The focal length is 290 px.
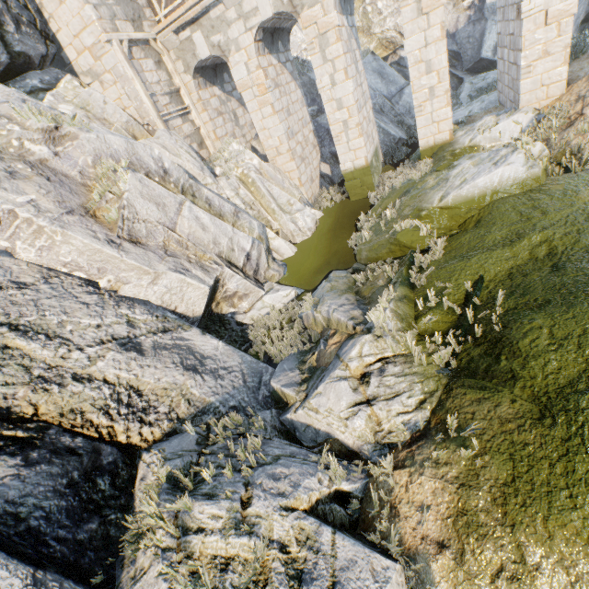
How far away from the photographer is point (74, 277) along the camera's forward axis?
20.7ft

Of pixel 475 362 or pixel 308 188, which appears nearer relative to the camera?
pixel 475 362

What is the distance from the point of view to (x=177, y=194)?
26.6ft

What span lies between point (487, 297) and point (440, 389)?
6.70ft

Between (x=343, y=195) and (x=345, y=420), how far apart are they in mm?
10990

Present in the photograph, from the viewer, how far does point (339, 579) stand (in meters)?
3.09

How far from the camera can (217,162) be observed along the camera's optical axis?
12.1 m

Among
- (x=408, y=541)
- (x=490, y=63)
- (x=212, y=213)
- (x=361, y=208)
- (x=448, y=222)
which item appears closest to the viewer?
(x=408, y=541)

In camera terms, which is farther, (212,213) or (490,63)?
(490,63)

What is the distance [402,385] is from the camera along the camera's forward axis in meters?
4.78

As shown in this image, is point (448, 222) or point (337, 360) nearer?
point (337, 360)

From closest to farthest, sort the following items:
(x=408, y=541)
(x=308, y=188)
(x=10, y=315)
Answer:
1. (x=408, y=541)
2. (x=10, y=315)
3. (x=308, y=188)

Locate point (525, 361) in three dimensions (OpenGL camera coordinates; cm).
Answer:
(316, -92, -404)

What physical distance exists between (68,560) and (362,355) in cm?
466

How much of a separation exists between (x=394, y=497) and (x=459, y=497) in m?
0.81

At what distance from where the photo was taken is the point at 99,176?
282 inches

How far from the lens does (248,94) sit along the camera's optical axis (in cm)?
1155

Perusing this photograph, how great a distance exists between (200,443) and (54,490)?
184 centimetres

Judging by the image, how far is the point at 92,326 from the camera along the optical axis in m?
5.75

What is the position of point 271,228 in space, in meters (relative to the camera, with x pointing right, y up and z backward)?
(-0.93, 2.71, -12.13)

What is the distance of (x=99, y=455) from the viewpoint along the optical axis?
435 centimetres

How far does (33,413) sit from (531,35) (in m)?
14.6

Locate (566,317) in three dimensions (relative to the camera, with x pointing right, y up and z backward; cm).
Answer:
(377, -33, -409)
